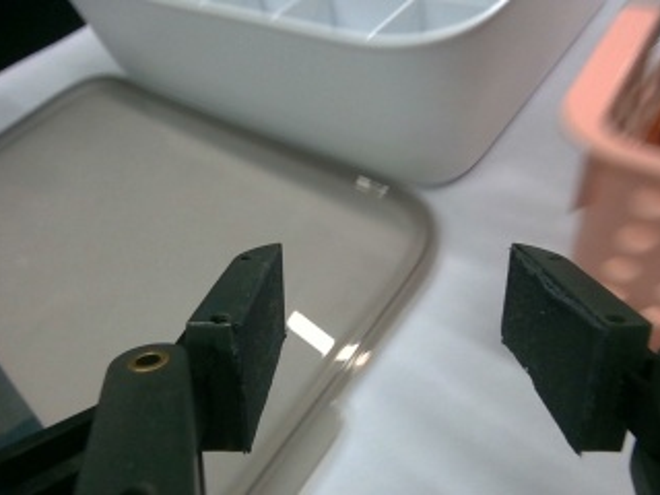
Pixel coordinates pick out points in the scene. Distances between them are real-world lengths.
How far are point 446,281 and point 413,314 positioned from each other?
0.065 ft

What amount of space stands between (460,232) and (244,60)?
129 mm

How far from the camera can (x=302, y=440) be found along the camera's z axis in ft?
0.505

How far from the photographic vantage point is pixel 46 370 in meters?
0.197

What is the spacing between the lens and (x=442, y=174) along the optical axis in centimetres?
20.1

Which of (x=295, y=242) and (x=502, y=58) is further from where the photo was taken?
(x=295, y=242)

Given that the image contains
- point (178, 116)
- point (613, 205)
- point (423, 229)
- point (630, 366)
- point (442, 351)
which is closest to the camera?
point (630, 366)

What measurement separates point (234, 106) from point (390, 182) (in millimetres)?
106

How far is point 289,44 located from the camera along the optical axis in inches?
7.21

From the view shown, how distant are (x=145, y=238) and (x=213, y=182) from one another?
0.046 meters

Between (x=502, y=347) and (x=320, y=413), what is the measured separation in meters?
0.069

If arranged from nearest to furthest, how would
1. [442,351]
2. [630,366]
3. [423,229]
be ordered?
[630,366] → [442,351] → [423,229]

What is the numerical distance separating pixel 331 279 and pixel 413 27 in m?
0.131

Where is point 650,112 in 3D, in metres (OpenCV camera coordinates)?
(0.124, -0.052, 0.164)

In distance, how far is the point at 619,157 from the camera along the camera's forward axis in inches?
3.72

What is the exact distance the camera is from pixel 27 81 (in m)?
0.380

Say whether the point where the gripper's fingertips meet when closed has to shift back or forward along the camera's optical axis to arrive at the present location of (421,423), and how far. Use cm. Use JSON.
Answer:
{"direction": "forward", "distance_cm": 3.7}

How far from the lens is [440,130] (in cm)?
18.0

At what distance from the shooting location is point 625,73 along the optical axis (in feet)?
0.365

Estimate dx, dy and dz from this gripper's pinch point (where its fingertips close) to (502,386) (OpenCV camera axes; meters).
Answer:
(0.043, 0.041, 0.037)

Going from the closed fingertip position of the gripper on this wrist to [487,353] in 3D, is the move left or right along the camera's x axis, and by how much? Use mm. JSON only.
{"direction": "right", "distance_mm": 41}

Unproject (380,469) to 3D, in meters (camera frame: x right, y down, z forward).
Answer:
(0.016, 0.072, 0.144)

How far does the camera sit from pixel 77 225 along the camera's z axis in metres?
0.251

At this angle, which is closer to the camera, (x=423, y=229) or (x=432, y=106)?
(x=432, y=106)

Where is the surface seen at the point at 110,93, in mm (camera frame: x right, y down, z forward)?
(-159, -112, 335)

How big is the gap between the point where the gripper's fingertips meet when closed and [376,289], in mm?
72

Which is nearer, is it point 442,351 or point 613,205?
point 613,205
